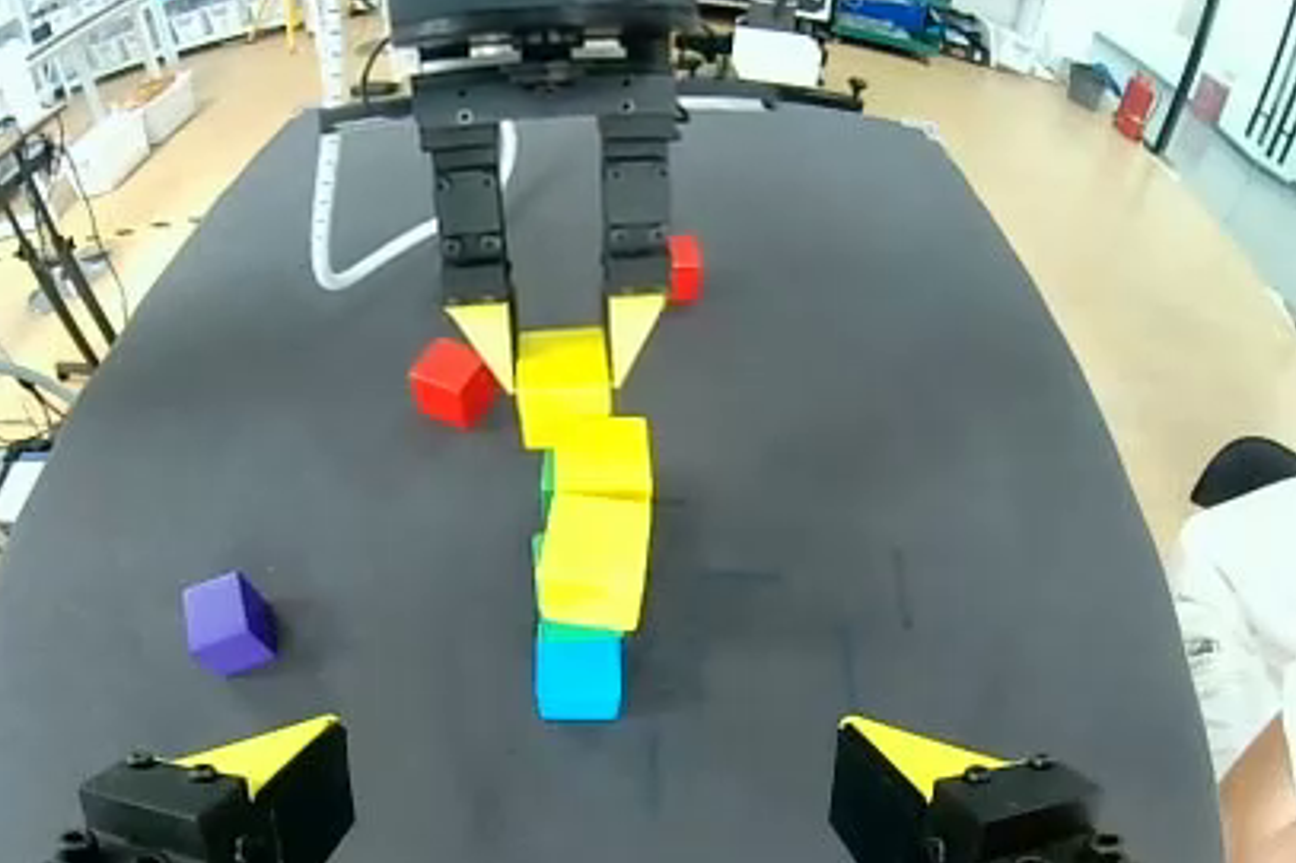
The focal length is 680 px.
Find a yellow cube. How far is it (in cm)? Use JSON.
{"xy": [600, 539], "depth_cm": 19.7}
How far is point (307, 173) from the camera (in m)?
0.494
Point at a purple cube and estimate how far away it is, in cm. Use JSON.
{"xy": [230, 628], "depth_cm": 23.3}
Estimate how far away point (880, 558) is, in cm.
29.7
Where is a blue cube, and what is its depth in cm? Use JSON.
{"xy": [577, 667], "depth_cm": 23.4}
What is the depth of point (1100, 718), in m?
0.247
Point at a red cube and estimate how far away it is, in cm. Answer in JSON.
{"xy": [450, 380], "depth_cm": 31.4}
